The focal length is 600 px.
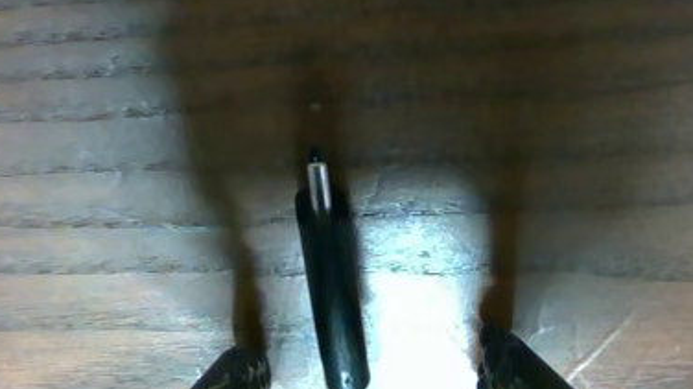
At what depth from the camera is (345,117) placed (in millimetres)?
76

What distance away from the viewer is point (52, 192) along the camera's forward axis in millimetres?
83

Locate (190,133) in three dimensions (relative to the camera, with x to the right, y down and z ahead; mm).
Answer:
(-20, -8, 78)

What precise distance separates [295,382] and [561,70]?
2.60 inches

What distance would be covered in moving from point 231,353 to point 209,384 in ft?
0.039

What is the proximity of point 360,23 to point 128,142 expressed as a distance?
3.5cm

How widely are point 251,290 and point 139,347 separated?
0.077ft

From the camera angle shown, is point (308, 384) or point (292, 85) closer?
point (292, 85)

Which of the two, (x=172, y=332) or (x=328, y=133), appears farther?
(x=172, y=332)

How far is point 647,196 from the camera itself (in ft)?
0.260

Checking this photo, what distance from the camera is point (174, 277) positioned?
0.298ft

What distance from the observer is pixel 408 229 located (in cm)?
8.5

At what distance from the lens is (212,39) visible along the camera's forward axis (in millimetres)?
71

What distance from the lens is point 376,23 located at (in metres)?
0.069

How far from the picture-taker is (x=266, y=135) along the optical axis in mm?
78

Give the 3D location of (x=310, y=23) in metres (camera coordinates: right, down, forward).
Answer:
(-0.004, -0.020, 0.069)

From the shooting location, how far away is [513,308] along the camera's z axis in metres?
0.092

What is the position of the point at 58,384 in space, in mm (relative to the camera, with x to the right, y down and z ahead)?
(-50, 33, 105)

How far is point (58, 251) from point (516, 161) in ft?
0.221

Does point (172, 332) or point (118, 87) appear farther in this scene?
point (172, 332)

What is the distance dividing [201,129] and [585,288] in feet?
0.196
